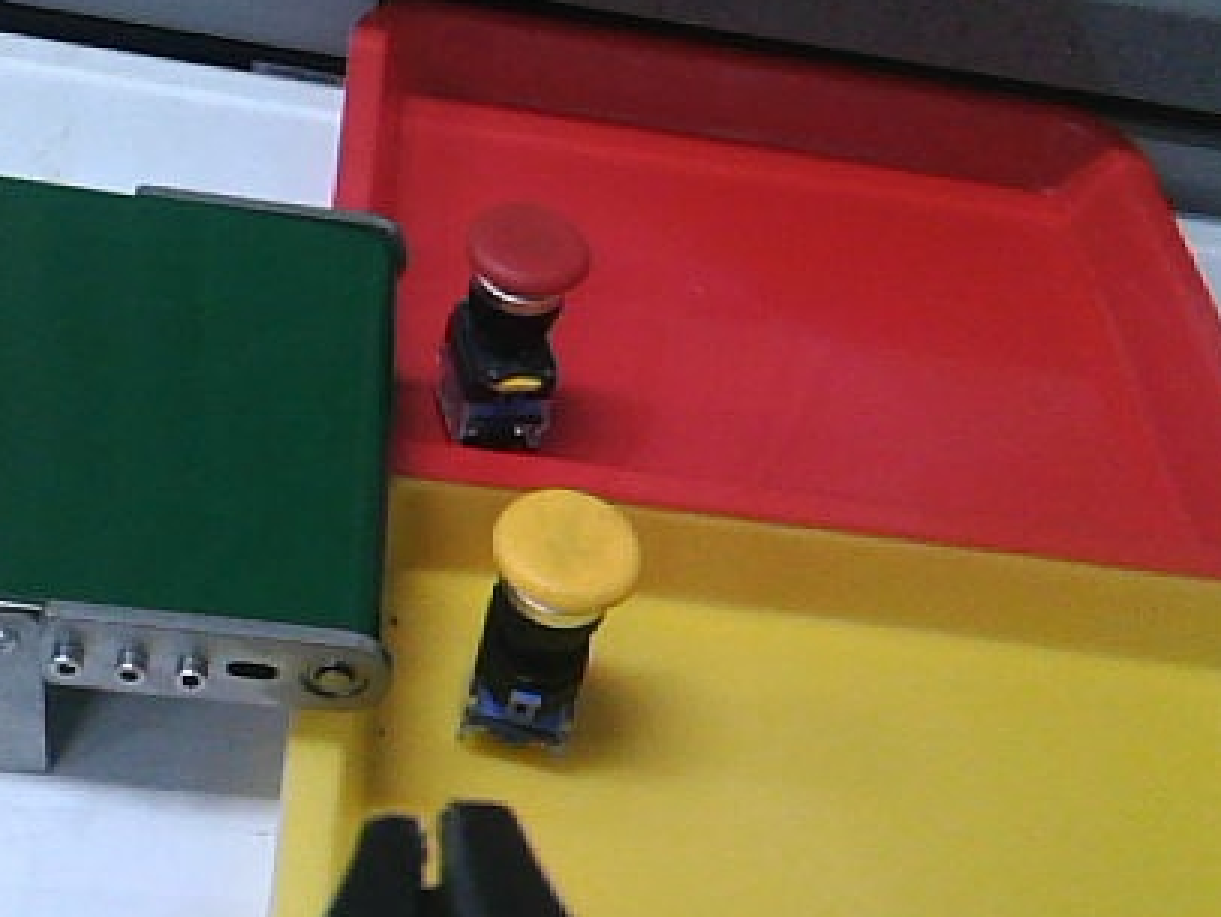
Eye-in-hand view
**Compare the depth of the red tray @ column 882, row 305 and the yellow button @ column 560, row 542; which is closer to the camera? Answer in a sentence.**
Weighing the red tray @ column 882, row 305 against the yellow button @ column 560, row 542 for camera distance, the nearer is the yellow button.

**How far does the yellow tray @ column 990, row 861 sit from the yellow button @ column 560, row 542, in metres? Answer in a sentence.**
The segment joining the yellow button @ column 560, row 542 and the yellow tray @ column 990, row 861 has a length of 0.160 metres.

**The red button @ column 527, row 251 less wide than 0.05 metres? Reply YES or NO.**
YES

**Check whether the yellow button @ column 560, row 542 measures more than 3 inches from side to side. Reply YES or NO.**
NO

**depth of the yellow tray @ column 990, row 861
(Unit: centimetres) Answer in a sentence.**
Along the camera's viewing axis, the yellow tray @ column 990, row 861 is 41.3 centimetres out.

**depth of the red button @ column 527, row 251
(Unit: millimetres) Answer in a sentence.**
The red button @ column 527, row 251 sits 434 millimetres from the camera.

